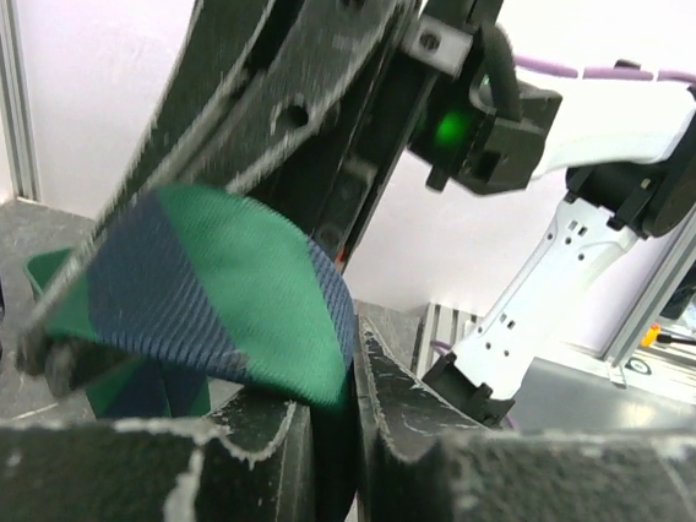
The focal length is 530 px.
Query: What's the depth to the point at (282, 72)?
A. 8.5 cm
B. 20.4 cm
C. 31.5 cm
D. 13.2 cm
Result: D. 13.2 cm
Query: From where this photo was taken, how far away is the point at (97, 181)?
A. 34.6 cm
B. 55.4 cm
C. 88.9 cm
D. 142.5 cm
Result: C. 88.9 cm
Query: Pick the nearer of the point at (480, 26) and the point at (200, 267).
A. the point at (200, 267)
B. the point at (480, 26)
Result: A. the point at (200, 267)
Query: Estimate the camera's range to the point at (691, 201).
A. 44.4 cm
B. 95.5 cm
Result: A. 44.4 cm
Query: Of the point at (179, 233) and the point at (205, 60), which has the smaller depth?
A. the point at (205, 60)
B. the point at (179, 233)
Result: B. the point at (179, 233)
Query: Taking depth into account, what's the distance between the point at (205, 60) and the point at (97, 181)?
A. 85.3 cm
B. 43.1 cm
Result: A. 85.3 cm
